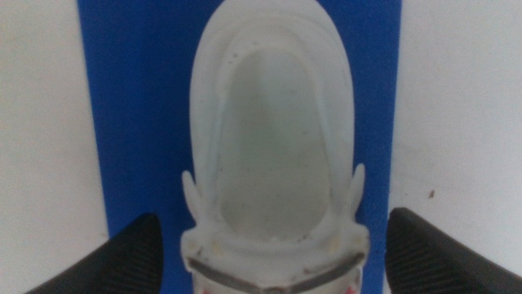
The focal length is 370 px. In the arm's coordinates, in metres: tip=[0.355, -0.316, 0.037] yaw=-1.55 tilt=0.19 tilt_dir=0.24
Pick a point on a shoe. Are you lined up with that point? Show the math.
Shoe: at (273, 147)
Where the gripper would land: (276, 220)
Offset right in the image ≈ 0.000 m
Offset up in the image ≈ 0.027 m
Image right, in the arm's axes = (cos(yaw), sin(yaw)) = (cos(-1.55), sin(-1.55)) = (0.021, -1.000)
Image up, in the arm's axes = (-sin(yaw), cos(yaw)) = (1.000, 0.021)
Move = offset right × image right + offset up × image up = 0.000 × (0.021, -1.000) + 0.027 × (1.000, 0.021) = (0.027, 0.001) m
Target = tip + move = (0.355, -0.316) + (0.027, 0.001) = (0.382, -0.315) m
Length of the move = √(0.027² + 0.001²) = 0.027 m
Lined up (within 0.02 m)? 0.027 ≥ 0.02, so no
